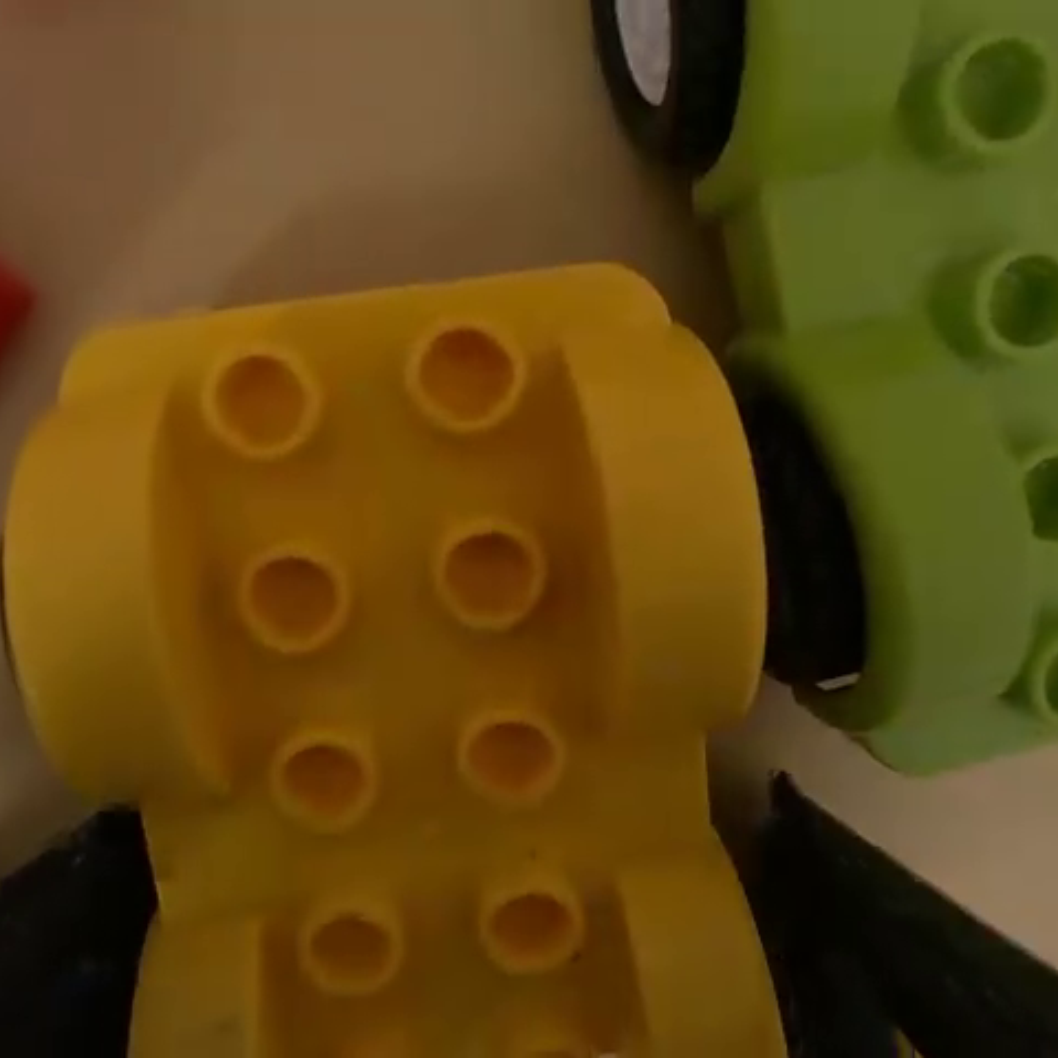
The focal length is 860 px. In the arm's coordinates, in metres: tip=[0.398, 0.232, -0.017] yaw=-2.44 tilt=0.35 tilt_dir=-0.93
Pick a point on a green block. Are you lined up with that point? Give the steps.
Green block: at (918, 181)
Spot straight below the gripper: (444, 849)
Gap right in the image ≈ 0.039 m
Gap up in the image ≈ 0.066 m
Image right, in the arm's axes = (cos(yaw), sin(yaw)) = (cos(-2.44), sin(-2.44)) = (-0.764, -0.645)
Image up, in the arm's axes = (-sin(yaw), cos(yaw)) = (0.645, -0.764)
Move = gap right × image right + gap up × image up = 0.039 × (-0.764, -0.645) + 0.066 × (0.645, -0.764) = (0.013, -0.076) m
New position = tip + move = (0.398, 0.232) + (0.013, -0.076) = (0.411, 0.156) m
Distance to move = √(0.013² + (-0.076)²) = 0.077 m
Lined up (within 0.02 m)? 0.077 ≥ 0.02, so no
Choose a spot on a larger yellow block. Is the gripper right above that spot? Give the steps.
Larger yellow block: at (384, 578)
Spot straight below the gripper: (444, 849)
Gap right in the image ≈ -0.006 m
Gap up in the image ≈ 0.033 m
Image right, in the arm's axes = (cos(yaw), sin(yaw)) = (cos(-2.44), sin(-2.44)) = (-0.764, -0.645)
Image up, in the arm's axes = (-sin(yaw), cos(yaw)) = (0.645, -0.764)
Move = gap right × image right + gap up × image up = -0.006 × (-0.764, -0.645) + 0.033 × (0.645, -0.764) = (0.026, -0.021) m
New position = tip + move = (0.398, 0.232) + (0.026, -0.021) = (0.424, 0.211) m
Distance to move = √(0.026² + (-0.021)²) = 0.033 m
Lined up (within 0.02 m)? 0.033 ≥ 0.02, so no
